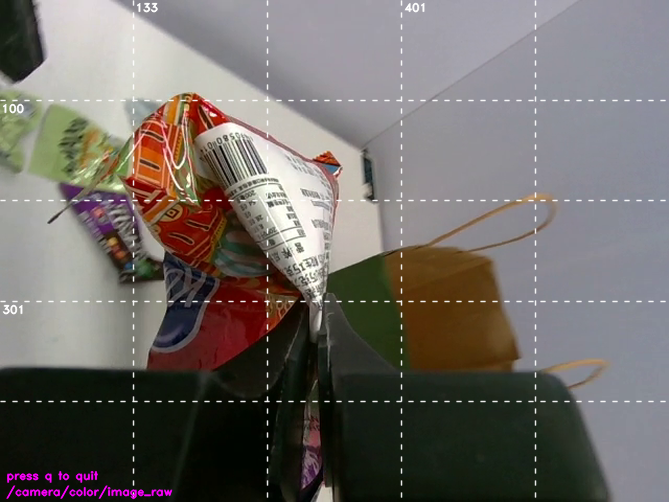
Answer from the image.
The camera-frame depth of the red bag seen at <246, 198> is 12.3 cm.
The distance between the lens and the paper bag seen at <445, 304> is 47.3 cm.
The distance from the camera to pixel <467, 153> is 70.5 cm.
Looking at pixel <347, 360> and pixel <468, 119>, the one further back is pixel <468, 119>.
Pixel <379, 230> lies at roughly 80.5 cm from the camera.
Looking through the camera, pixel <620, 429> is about 45.7 cm away.
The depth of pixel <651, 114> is 50.9 cm.
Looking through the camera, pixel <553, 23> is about 63.5 cm away.
